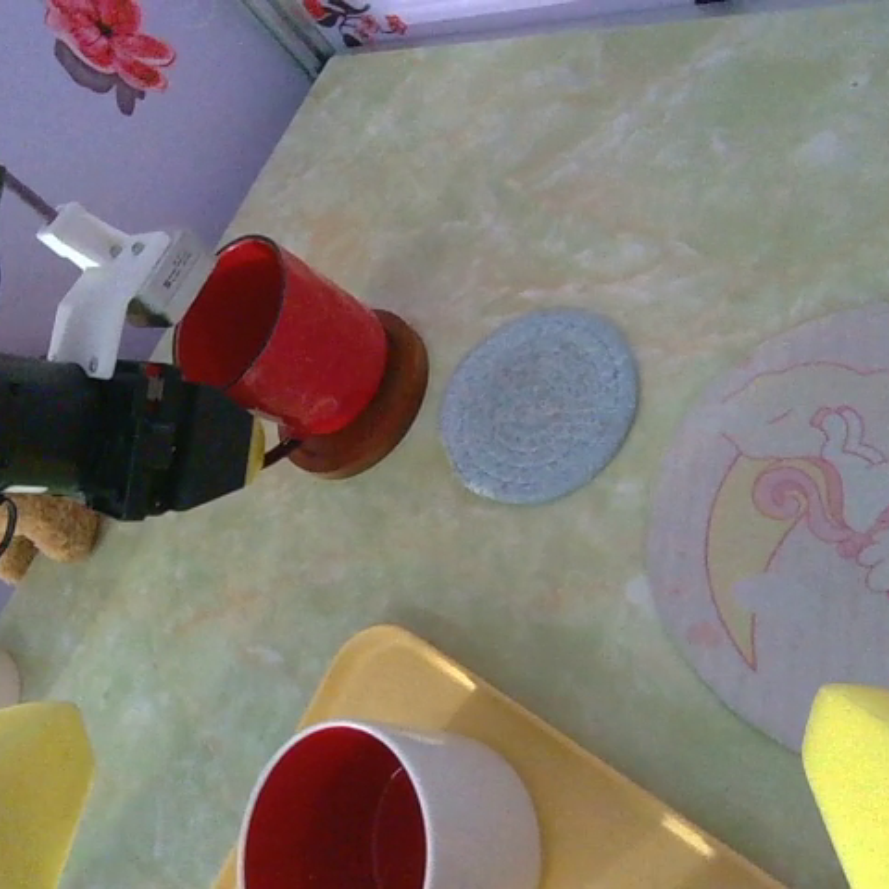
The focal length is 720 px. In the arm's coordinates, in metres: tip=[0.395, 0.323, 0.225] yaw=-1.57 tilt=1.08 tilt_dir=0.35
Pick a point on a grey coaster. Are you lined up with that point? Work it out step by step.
Grey coaster: pixel (541, 402)
Spot straight below the gripper: (786, 812)
Error right in the picture: about -0.066 m
Error up in the picture: about 0.186 m
Picture right, in the arm's axes = (cos(yaw), sin(yaw)) = (cos(-1.57), sin(-1.57)) = (0.001, -1.000)
Picture up, in the arm's axes = (-sin(yaw), cos(yaw)) = (1.000, 0.001)
Move = error right * picture right + error up * picture up = -0.066 * (0.001, -1.000) + 0.186 * (1.000, 0.001) = (0.186, 0.066) m
New position = tip + move = (0.395, 0.323) + (0.186, 0.066) = (0.581, 0.389) m
Distance to move = sqrt(0.186^2 + 0.066^2) = 0.197 m
Lined up (within 0.02 m)? 0.197 >= 0.02, so no
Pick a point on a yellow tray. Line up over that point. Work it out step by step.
Yellow tray: pixel (610, 838)
Spot straight below the gripper: (786, 812)
Error right in the picture: about -0.062 m
Error up in the picture: about -0.005 m
Picture right, in the arm's axes = (cos(yaw), sin(yaw)) = (cos(-1.57), sin(-1.57)) = (0.001, -1.000)
Picture up, in the arm's axes = (-sin(yaw), cos(yaw)) = (1.000, 0.001)
Move = error right * picture right + error up * picture up = -0.062 * (0.001, -1.000) + (-0.005) * (1.000, 0.001) = (-0.005, 0.062) m
New position = tip + move = (0.395, 0.323) + (-0.005, 0.062) = (0.390, 0.385) m
Distance to move = sqrt((-0.005)^2 + 0.062^2) = 0.062 m
Lined up already (within 0.02 m)? 0.062 >= 0.02, so no
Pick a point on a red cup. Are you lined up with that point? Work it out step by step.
Red cup: pixel (299, 325)
Spot straight below the gripper: (786, 812)
Error right in the picture: about -0.151 m
Error up in the picture: about 0.218 m
Picture right, in the arm's axes = (cos(yaw), sin(yaw)) = (cos(-1.57), sin(-1.57)) = (0.001, -1.000)
Picture up, in the arm's axes = (-sin(yaw), cos(yaw)) = (1.000, 0.001)
Move = error right * picture right + error up * picture up = -0.151 * (0.001, -1.000) + 0.218 * (1.000, 0.001) = (0.218, 0.151) m
New position = tip + move = (0.395, 0.323) + (0.218, 0.151) = (0.613, 0.474) m
Distance to move = sqrt(0.218^2 + 0.151^2) = 0.265 m
Lined up (within 0.02 m)? 0.265 >= 0.02, so no
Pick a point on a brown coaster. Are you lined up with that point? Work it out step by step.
Brown coaster: pixel (339, 454)
Spot straight below the gripper: (786, 812)
Error right in the picture: about -0.190 m
Error up in the picture: about 0.195 m
Picture right, in the arm's axes = (cos(yaw), sin(yaw)) = (cos(-1.57), sin(-1.57)) = (0.001, -1.000)
Picture up, in the arm's axes = (-sin(yaw), cos(yaw)) = (1.000, 0.001)
Move = error right * picture right + error up * picture up = -0.190 * (0.001, -1.000) + 0.195 * (1.000, 0.001) = (0.195, 0.190) m
New position = tip + move = (0.395, 0.323) + (0.195, 0.190) = (0.590, 0.513) m
Distance to move = sqrt(0.195^2 + 0.190^2) = 0.272 m
Lined up (within 0.02 m)? 0.272 >= 0.02, so no
